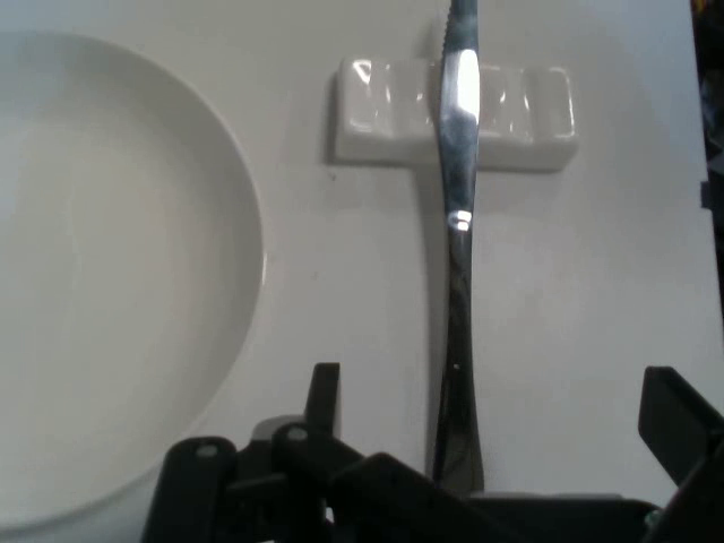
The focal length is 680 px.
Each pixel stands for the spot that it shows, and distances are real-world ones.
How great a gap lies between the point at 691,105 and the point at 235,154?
0.22 m

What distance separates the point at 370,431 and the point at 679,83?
222 millimetres

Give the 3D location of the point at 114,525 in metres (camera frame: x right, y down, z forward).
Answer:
(-0.090, 0.093, 0.252)

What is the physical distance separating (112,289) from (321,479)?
0.18 meters

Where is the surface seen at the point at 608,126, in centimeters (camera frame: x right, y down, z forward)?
(11.4, -6.7, 32.0)

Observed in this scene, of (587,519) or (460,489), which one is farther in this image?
(460,489)

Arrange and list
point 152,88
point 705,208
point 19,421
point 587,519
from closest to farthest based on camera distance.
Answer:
point 587,519
point 19,421
point 152,88
point 705,208

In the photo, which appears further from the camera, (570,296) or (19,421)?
(570,296)

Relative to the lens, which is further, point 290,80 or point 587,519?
point 290,80

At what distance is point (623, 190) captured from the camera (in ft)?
1.02

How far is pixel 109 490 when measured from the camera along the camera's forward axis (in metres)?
0.23

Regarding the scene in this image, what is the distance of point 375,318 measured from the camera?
284 millimetres

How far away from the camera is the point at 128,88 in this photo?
286mm

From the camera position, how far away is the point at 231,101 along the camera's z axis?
0.996 feet

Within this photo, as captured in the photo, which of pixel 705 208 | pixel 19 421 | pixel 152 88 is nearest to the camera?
pixel 19 421

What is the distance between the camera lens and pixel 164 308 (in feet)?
0.89

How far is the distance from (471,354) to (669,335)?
90 mm

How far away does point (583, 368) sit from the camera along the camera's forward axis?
0.29 m

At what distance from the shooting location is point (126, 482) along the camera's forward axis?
0.760 feet

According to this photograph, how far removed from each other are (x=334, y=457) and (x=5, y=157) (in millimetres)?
228

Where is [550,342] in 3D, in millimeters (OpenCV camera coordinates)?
(79, 30, 289)

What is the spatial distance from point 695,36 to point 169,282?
0.908 ft

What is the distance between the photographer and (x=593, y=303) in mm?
296
